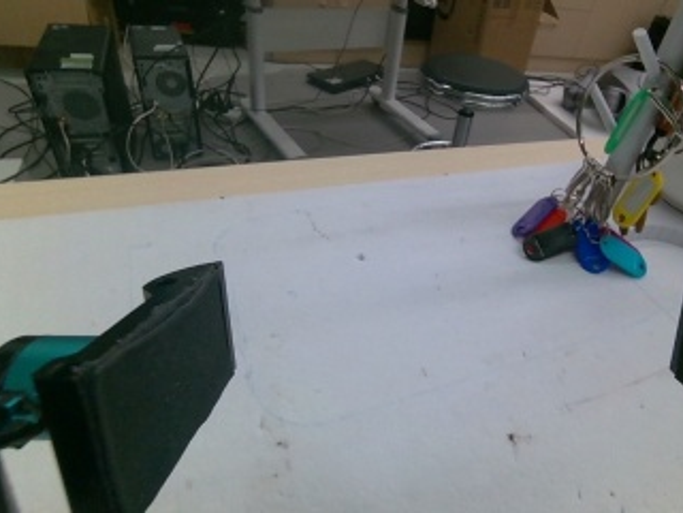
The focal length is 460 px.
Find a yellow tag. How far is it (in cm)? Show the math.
Position in the image: (639, 195)
Edges: (617, 221), (658, 172)
Apparent size = sqrt((658 - 617)^2 + (221 - 172)^2) = 64 px
Physical size ≈ 4.5 cm
Distance from the camera = focal length * physical size / apparent size = 460 * 4.5 / 64 = 32.3 cm
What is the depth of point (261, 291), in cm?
29.1
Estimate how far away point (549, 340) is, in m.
0.294
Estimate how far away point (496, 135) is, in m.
2.094
